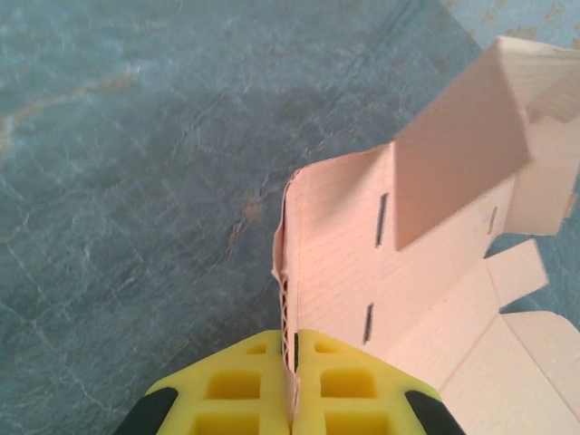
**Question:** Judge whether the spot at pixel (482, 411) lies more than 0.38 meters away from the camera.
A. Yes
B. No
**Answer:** B

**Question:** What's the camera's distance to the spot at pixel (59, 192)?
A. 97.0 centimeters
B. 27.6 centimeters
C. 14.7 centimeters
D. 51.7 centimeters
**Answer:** C

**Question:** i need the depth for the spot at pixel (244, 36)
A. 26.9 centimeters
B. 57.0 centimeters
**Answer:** A

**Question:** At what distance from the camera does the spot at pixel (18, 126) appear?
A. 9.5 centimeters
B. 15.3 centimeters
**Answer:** B

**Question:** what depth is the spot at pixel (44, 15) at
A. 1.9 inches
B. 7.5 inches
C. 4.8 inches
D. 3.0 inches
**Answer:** B

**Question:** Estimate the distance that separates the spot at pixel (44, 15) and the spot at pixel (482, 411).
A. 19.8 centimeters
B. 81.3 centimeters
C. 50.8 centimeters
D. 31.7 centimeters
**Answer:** D

